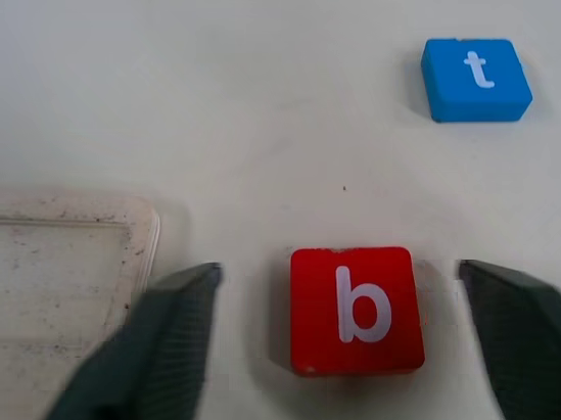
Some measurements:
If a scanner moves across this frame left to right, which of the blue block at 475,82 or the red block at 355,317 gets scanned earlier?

the red block

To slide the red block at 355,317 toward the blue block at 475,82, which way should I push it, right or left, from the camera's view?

right

